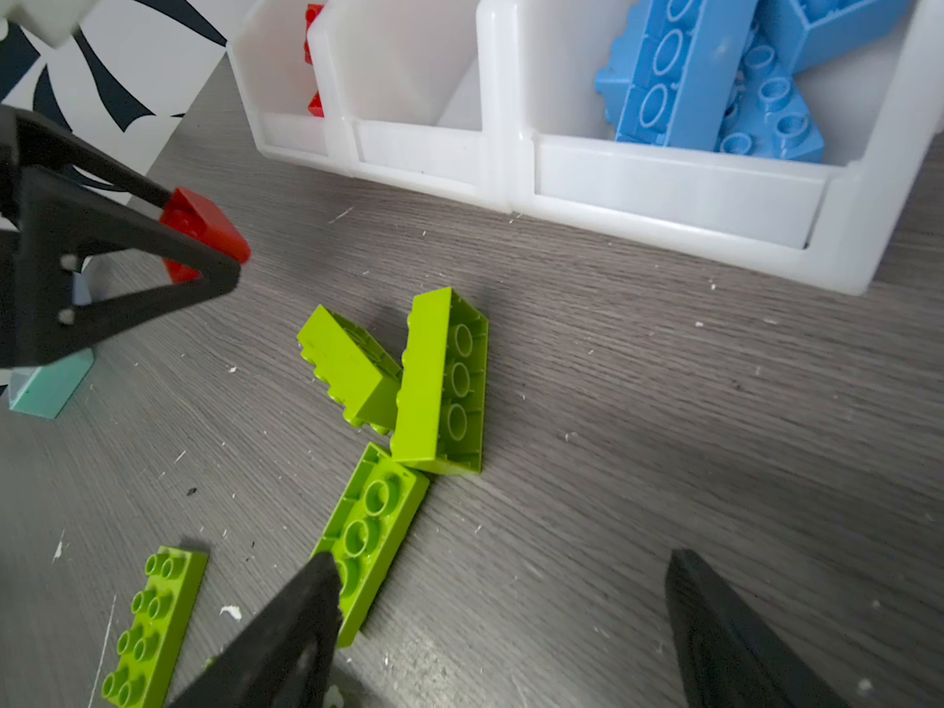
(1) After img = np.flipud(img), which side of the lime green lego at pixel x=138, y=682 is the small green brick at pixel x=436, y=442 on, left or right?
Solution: right
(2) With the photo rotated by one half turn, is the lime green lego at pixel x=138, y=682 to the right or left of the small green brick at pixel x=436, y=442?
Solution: right
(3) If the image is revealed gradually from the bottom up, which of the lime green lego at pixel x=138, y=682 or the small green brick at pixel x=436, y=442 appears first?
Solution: the lime green lego
